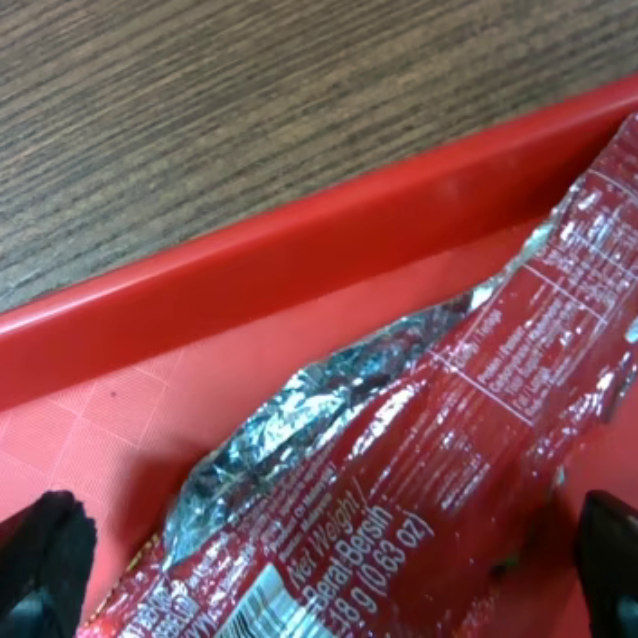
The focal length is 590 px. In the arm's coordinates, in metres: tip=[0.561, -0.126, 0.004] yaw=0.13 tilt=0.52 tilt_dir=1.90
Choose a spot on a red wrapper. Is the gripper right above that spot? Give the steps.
Red wrapper: at (362, 553)
Going straight down, the gripper lands at: (329, 521)
Offset right in the picture ≈ 0.007 m
Offset up in the picture ≈ -0.003 m
Picture right, in the arm's axes = (cos(yaw), sin(yaw)) = (cos(0.13), sin(0.13)) = (0.992, 0.130)
Picture up, in the arm's axes = (-sin(yaw), cos(yaw)) = (-0.130, 0.992)
Move = offset right × picture right + offset up × picture up = 0.007 × (0.992, 0.130) + (-0.003) × (-0.130, 0.992) = (0.007, -0.002) m
Target = tip + move = (0.561, -0.126) + (0.007, -0.002) = (0.568, -0.128) m
Length of the move = √(0.007² + (-0.002)²) = 0.007 m
Lined up (within 0.02 m)? 0.007 < 0.02, so yes
